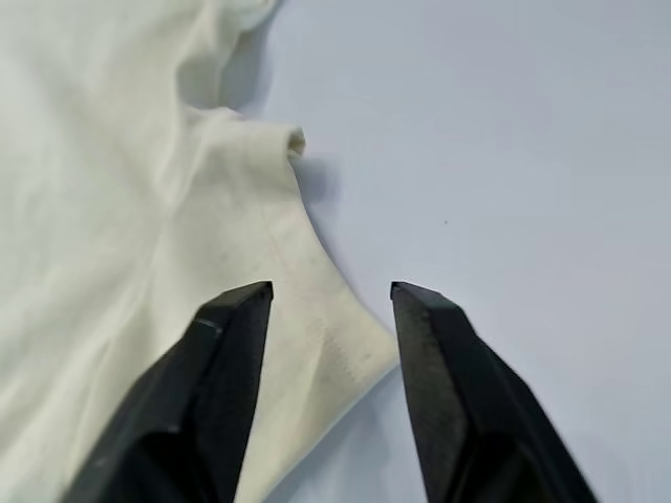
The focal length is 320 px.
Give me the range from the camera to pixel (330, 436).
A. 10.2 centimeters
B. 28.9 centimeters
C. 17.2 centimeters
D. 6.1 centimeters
A

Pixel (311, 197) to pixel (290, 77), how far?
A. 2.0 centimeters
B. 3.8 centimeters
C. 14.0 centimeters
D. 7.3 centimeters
D

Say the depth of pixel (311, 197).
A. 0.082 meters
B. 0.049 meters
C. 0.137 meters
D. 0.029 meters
C

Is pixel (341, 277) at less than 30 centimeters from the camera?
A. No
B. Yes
B

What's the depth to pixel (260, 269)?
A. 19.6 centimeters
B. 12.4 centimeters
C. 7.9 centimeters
B

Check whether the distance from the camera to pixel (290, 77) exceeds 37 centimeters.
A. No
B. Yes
A

